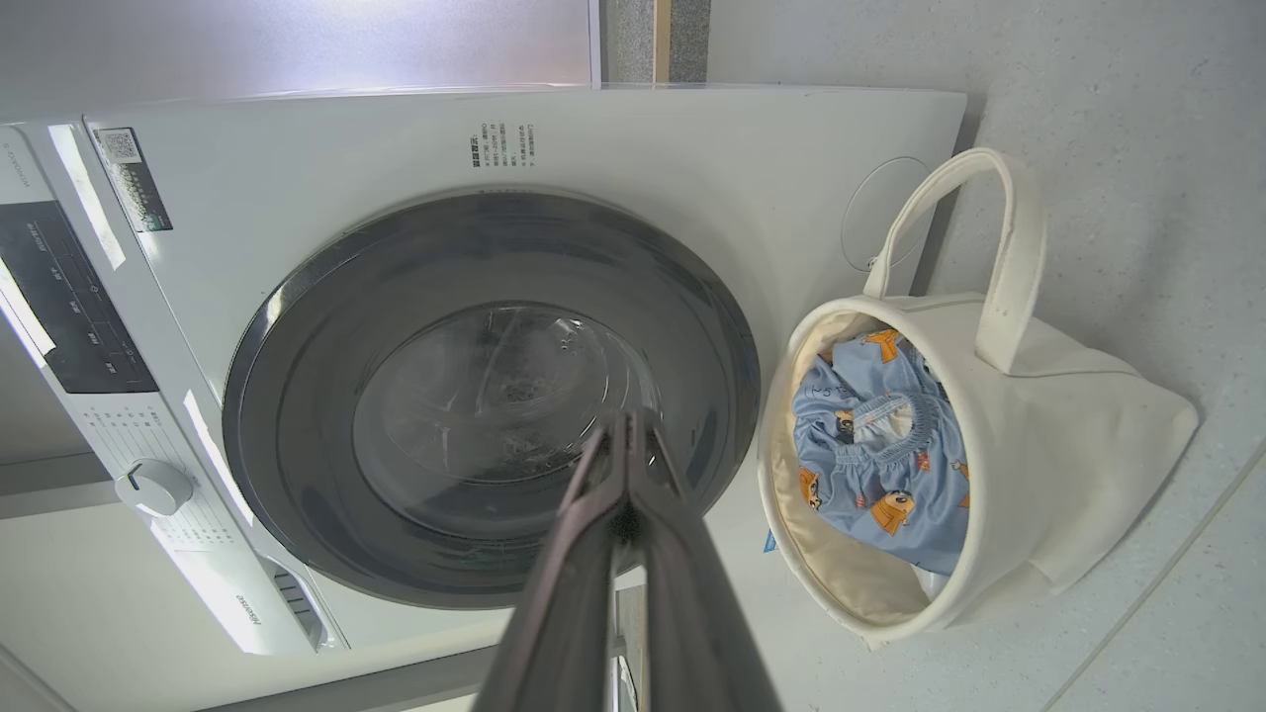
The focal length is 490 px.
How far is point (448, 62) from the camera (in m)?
1.14
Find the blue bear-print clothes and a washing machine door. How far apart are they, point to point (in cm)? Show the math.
Blue bear-print clothes: pixel (880, 446), depth ≈ 39.3 cm
Washing machine door: pixel (326, 396), depth ≈ 41.8 cm
Difference in the image plane ≈ 46.7 cm
Depth difference = 41.8 - 39.3 = 2.5 cm
Distance = √(difference in the image plane² + depth difference²) = √(46.7² + 2.5²) = 46.8 cm
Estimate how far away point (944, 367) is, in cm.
30.3
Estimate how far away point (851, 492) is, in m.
0.43
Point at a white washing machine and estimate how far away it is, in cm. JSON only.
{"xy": [593, 148], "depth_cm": 38.9}
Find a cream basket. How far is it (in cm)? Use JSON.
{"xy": [1068, 426], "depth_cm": 30.4}
